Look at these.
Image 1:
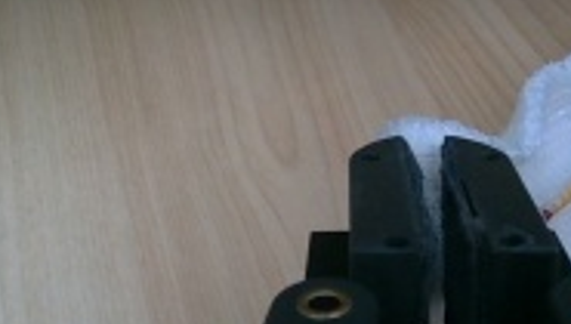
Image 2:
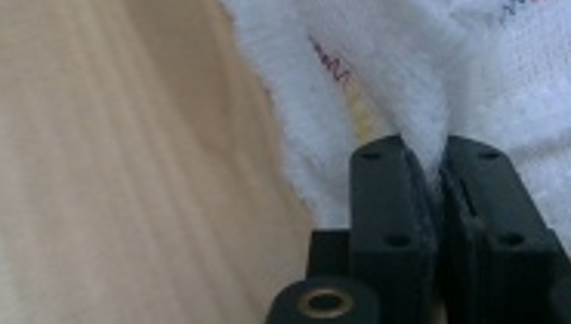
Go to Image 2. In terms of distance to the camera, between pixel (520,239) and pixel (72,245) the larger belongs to pixel (72,245).
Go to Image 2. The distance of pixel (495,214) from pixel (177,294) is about 0.058 meters.
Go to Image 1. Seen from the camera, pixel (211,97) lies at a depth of 0.194 meters.
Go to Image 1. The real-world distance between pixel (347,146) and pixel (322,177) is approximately 0.013 meters.
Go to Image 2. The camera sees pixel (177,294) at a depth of 0.114 meters.
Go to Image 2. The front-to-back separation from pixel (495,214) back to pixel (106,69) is 0.053 meters.
